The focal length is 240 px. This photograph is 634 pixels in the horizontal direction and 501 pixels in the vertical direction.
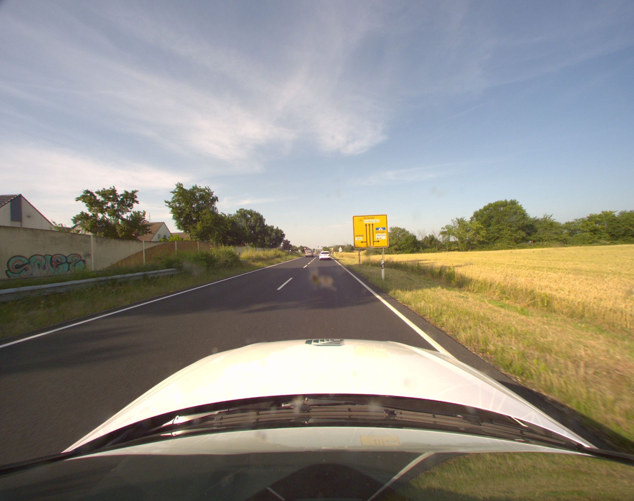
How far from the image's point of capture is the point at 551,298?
7.62 meters

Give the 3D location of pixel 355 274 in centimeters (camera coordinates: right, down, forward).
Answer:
(215, 155, 1496)

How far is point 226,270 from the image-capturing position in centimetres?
1558

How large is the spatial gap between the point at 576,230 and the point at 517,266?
88660mm

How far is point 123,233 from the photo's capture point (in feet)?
88.3

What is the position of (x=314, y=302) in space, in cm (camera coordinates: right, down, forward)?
(-19, 155, 695)

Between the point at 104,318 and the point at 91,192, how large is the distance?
2948cm

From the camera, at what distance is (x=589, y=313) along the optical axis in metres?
6.37

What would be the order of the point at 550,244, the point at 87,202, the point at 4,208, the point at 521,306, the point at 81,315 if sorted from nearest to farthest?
the point at 81,315
the point at 521,306
the point at 87,202
the point at 4,208
the point at 550,244

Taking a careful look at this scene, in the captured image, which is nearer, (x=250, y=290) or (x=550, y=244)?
(x=250, y=290)

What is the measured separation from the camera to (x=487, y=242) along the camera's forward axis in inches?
2658

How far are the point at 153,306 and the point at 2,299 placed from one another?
10.3ft

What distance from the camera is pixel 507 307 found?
6697 millimetres

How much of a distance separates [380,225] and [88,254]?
26.5 metres

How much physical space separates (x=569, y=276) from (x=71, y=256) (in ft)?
109

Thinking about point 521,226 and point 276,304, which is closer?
point 276,304

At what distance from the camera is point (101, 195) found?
2548cm

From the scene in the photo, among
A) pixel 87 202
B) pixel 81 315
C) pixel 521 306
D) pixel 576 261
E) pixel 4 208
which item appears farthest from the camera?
pixel 4 208

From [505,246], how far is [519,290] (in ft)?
235

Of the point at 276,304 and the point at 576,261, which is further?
the point at 576,261

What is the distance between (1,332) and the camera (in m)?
4.73

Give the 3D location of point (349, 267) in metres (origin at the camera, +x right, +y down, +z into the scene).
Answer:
(2.50, 1.55, 20.96)

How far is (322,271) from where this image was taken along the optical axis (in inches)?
682
